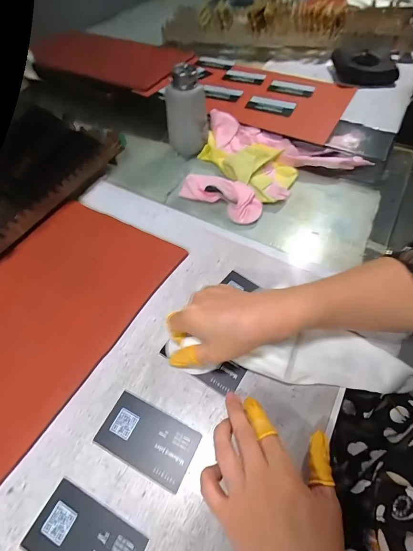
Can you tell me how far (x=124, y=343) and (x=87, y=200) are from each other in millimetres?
257

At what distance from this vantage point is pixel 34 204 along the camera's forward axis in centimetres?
40.8

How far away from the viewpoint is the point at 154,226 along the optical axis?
0.434 meters

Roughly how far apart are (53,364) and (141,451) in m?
0.173

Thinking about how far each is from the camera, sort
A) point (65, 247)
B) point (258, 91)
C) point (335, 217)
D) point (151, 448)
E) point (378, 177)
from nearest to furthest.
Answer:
point (151, 448) < point (65, 247) < point (335, 217) < point (378, 177) < point (258, 91)

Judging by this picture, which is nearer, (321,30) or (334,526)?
(334,526)

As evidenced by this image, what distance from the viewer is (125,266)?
40.2 centimetres

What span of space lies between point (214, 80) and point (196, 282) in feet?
1.654

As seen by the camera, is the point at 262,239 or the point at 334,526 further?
the point at 262,239

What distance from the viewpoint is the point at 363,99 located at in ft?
1.976

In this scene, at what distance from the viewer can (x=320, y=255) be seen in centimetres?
40.4

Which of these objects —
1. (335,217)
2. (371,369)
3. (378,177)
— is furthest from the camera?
(378,177)

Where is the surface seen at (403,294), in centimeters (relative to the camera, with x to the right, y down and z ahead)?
(17.6, 1.7, 27.1)

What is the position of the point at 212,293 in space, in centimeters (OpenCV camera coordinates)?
(0.6, 1.7, 29.4)

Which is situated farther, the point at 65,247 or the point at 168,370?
the point at 65,247

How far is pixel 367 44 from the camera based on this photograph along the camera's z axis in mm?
666

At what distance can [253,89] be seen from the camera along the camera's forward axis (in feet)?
2.053

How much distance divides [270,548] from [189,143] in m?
0.523

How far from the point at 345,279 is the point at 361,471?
216 mm

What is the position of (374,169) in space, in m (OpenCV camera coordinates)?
(0.275, -0.173, 0.497)

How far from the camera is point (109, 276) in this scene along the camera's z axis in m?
0.403

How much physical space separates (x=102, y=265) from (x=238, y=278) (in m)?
0.181

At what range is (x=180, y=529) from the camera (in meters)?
0.237
